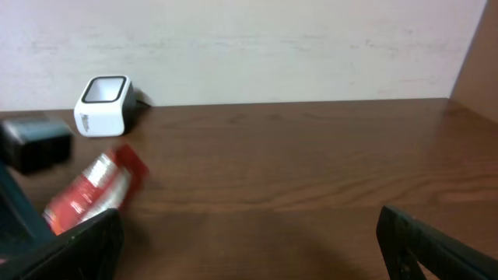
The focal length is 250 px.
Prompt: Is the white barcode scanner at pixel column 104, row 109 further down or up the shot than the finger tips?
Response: The white barcode scanner at pixel column 104, row 109 is further up in the shot.

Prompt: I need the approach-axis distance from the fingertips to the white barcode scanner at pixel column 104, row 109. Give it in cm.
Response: About 36 cm along the axis.

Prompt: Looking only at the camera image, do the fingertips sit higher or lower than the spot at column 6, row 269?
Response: In the camera image, the fingertips appear higher than the spot at column 6, row 269.

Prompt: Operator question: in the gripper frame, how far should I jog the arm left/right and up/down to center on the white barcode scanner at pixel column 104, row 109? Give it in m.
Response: It's 0.26 m to the left and 0.07 m down in the gripper's frame.

